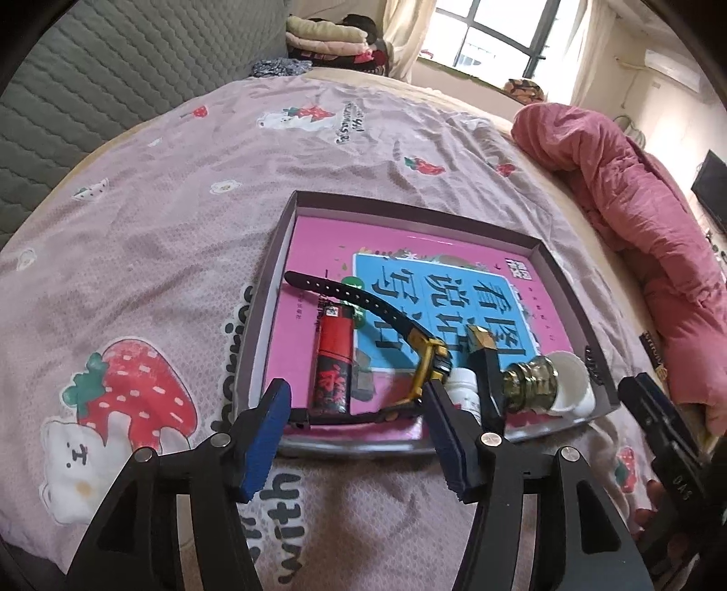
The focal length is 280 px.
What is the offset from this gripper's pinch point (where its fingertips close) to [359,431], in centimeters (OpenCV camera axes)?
(0.0, 3.3, 1.9)

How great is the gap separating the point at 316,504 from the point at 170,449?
8.8 centimetres

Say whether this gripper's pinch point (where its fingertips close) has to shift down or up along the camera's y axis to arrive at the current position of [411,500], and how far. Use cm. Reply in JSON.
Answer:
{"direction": "down", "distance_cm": 7.9}

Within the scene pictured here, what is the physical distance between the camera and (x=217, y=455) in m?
0.064

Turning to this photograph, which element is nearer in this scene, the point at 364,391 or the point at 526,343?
the point at 364,391

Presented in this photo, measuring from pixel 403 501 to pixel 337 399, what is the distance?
7.6cm

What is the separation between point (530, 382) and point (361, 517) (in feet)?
0.439

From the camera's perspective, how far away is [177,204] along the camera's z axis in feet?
0.777

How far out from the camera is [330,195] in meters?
0.255

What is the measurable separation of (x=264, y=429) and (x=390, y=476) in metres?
0.099

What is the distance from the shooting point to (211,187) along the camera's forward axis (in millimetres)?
267

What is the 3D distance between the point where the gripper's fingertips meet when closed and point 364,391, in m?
0.043

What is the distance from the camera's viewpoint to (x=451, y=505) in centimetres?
14.2

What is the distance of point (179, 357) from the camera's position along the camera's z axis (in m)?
0.158

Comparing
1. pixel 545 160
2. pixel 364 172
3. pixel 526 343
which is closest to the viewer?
pixel 526 343

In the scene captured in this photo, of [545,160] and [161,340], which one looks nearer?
[161,340]

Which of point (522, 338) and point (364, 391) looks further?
point (522, 338)

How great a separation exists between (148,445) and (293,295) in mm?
147

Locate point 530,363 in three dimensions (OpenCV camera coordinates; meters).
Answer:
(0.120, 0.036, 0.168)

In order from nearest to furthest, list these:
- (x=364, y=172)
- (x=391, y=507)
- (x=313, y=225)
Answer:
(x=391, y=507) → (x=313, y=225) → (x=364, y=172)

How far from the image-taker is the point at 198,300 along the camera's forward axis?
186 millimetres

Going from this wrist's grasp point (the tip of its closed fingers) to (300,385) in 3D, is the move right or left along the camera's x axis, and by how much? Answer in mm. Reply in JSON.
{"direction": "left", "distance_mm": 36}

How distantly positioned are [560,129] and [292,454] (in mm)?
1019

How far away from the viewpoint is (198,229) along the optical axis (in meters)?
0.222

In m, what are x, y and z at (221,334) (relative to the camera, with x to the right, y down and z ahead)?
(-0.095, 0.016, 0.177)

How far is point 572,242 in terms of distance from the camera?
1.183ft

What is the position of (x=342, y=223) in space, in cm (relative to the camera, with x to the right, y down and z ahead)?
(-1.6, -8.7, 27.0)
